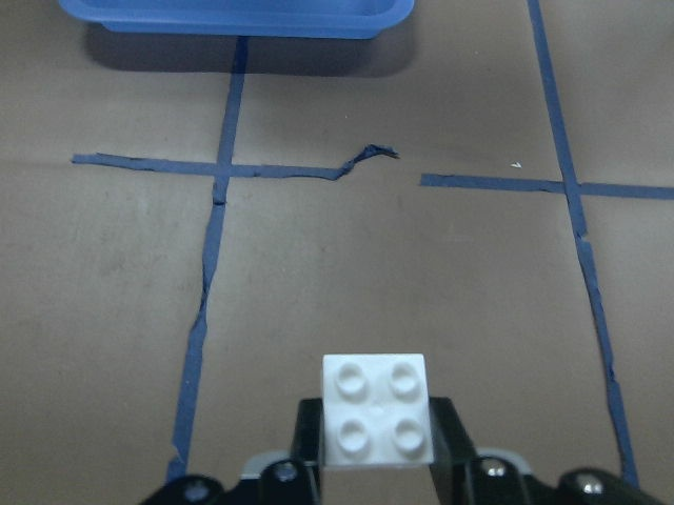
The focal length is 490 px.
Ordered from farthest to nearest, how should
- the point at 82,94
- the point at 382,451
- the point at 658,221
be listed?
the point at 82,94 → the point at 658,221 → the point at 382,451

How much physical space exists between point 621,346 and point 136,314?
0.948ft

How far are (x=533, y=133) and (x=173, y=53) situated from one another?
279 millimetres

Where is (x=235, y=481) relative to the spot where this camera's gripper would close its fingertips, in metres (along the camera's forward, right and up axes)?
(0.093, -0.066, -0.061)

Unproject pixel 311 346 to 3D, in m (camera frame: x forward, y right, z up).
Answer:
(0.285, -0.016, -0.055)

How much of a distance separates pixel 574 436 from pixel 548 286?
0.09 meters

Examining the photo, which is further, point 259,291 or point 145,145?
point 145,145

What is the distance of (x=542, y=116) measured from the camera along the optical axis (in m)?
0.36

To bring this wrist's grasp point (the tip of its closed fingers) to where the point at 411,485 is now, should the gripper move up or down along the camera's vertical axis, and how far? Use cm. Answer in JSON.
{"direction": "down", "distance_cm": 6.4}

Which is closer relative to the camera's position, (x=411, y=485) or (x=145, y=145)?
(x=411, y=485)

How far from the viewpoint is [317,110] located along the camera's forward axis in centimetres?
35.9

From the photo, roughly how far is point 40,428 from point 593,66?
0.45 metres

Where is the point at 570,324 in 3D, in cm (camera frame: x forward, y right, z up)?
(29.6, 14.0, -4.4)

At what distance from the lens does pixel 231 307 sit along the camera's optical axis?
0.29 meters

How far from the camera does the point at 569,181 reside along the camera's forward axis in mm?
340

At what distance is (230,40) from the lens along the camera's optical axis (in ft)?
1.26

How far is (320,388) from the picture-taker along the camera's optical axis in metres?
0.27

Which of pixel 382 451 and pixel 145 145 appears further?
pixel 145 145

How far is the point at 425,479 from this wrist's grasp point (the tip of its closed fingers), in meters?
0.12

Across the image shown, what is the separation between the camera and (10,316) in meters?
0.29

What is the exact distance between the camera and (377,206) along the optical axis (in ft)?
1.07

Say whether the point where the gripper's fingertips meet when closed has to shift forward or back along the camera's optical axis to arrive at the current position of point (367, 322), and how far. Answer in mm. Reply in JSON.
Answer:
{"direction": "forward", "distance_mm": 132}

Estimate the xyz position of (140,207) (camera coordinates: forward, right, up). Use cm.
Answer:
(32.0, -13.0, 2.9)

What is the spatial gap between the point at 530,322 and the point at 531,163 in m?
0.12

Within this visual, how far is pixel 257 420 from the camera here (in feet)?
0.87

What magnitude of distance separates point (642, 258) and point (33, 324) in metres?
0.38

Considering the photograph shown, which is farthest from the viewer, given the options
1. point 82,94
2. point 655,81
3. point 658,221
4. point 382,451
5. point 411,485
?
point 655,81
